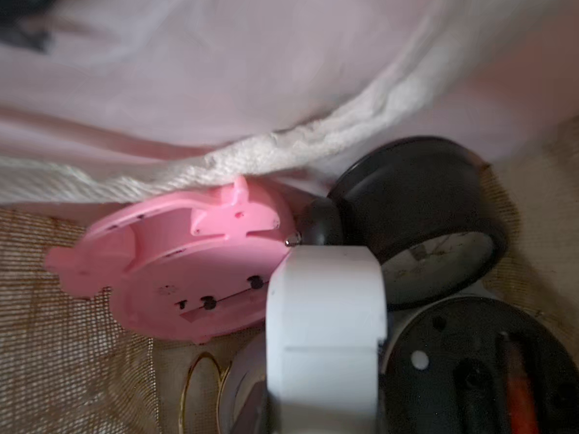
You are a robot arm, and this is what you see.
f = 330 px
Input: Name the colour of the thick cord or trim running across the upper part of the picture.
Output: White or off-white
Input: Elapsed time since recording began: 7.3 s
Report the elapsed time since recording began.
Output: The elapsed time since recording began is 7.3 s.
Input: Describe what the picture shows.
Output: Several clock-like objects, including a pink one and black ones, lie together with a white object in a fabric-lined container with a woven, burlap-like material.
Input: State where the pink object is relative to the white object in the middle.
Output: The pink object is next to the white object, on its left.
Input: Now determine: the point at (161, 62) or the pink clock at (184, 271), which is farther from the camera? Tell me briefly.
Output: The more distant is the pink clock at (184, 271).
